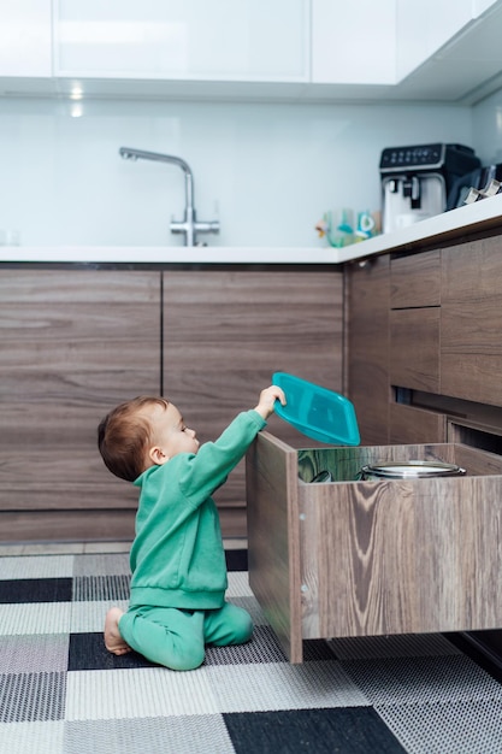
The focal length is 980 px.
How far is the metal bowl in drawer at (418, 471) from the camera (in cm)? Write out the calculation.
Edges: (358, 473), (465, 469)
Actual size: about 17.8 cm
Size in pixels = sqrt((465 - 358)^2 + (473 - 469)^2) = 107 px
Distance from the camera = focal length * actual size / size in pixels = 980 * 17.8 / 107 = 163.0 cm
